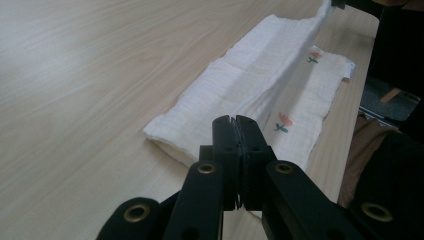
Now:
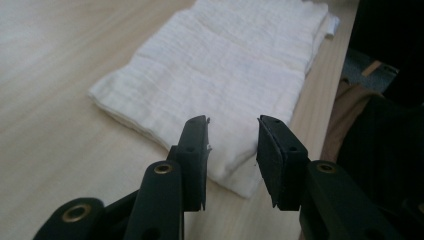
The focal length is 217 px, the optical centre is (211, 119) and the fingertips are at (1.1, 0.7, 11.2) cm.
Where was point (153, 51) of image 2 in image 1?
[194, 91]
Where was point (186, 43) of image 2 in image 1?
[220, 82]
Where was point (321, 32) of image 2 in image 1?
[338, 76]
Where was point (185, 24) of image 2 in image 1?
[219, 69]
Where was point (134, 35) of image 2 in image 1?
[178, 78]
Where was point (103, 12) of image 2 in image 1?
[153, 60]
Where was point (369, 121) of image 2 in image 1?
[386, 157]
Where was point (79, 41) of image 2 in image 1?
[137, 86]
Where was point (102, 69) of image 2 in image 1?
[154, 109]
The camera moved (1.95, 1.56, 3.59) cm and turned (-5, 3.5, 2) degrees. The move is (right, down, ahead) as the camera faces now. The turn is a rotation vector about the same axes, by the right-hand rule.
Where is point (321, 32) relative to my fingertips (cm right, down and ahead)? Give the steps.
In image 1: (338, 76)
Lens distortion: small
Corrected for the turn = (338, 76) rotated by (5, -3.5, -2) degrees = (321, 54)
Disparity in y = 54 − 32 = 22 px
Pixels from centre = 54 − 119 = -65 px
Depth = (focal length × move down − pixels from centre × move ahead) ÷ disparity = (217 × 1.56 − (-65) × 3.59) ÷ 22 = (338.52 − (-233.35)) ÷ 22 = 571.87 ÷ 22 = 26.0 cm
Right of the camera ≈ 13.4 cm
Down from the camera ≈ -10.5 cm
From the fingertips = (right, down, depth) − fingertips = (13.4, -10.5, 26.0) − (1.1, 0.7, 11.2) = (12.3, -11.2, 14.8) cm
If I closed now, would that point be between the fingertips? no
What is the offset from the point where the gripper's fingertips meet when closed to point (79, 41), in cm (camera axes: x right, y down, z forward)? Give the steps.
In image 1: (137, 86)
Lens distortion: small
Corrected for the turn = (137, 86) rotated by (5, -3.5, -2) degrees = (119, 68)
Disparity in x = 119 − 79 = 40 px
Pixels from centre = 119 − 211 = -92 px
Depth = (focal length × move right − pixels from centre × move ahead) ÷ disparity = (217 × 1.95 − (-92) × 3.59) ÷ 40 = (423.15 − (-330.28)) ÷ 40 = 753.43 ÷ 40 = 18.8 cm
Right of the camera = (x − centre x) × depth ÷ focal length = (79 − 211) × 18.8 ÷ 217 = -11.4 cm
Down from the camera = (y − centre y) × depth ÷ focal length = (41 − 119) × 18.8 ÷ 217 = -6.8 cm
From the fingertips = (right, down, depth) − fingertips = (-11.4, -6.8, 18.8) − (1.1, 0.7, 11.2) = (-12.5, -7.5, 7.6) cm
If I closed now, would that point be between the fingertips? no
